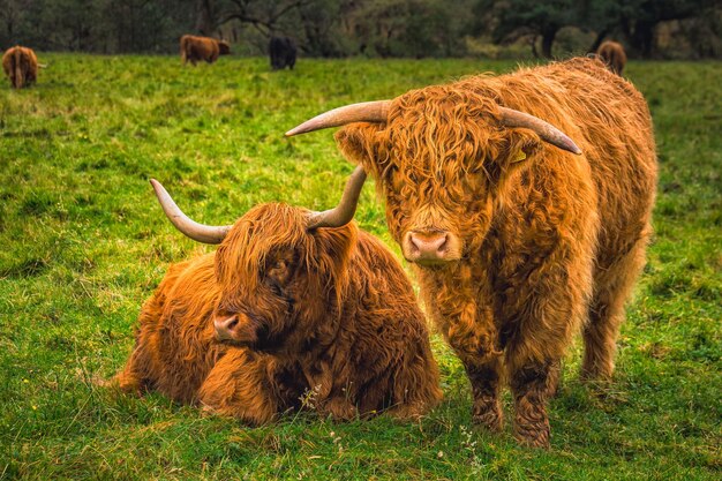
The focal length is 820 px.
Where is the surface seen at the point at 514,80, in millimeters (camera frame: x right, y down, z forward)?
(804, -837, 4262)

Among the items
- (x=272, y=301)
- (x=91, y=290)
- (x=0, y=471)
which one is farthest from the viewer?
(x=91, y=290)

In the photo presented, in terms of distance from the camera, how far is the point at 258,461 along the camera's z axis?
3.89 metres

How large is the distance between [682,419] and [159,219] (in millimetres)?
5526

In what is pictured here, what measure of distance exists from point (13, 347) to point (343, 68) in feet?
65.5

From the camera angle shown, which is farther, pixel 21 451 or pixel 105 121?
pixel 105 121

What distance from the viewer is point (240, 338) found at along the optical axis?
13.5ft

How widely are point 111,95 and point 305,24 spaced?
26145 mm

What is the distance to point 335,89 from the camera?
18109mm

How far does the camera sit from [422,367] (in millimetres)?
4781

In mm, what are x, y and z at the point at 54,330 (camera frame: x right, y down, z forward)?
(-2241, 658, 5977)

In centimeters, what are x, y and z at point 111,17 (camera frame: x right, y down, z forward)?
(-1166, -1039, 3812)

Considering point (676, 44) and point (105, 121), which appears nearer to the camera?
point (105, 121)

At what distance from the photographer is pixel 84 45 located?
3900 centimetres

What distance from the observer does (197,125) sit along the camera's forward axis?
1273cm

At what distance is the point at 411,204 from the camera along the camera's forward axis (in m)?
3.49

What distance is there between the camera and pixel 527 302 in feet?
13.2

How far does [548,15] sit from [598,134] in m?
35.3

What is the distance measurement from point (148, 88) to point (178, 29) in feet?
91.3

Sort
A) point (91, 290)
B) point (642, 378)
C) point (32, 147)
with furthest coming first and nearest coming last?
point (32, 147)
point (91, 290)
point (642, 378)

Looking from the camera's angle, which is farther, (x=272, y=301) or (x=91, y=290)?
(x=91, y=290)

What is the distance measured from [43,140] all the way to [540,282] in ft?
29.3

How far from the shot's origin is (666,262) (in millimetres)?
8289
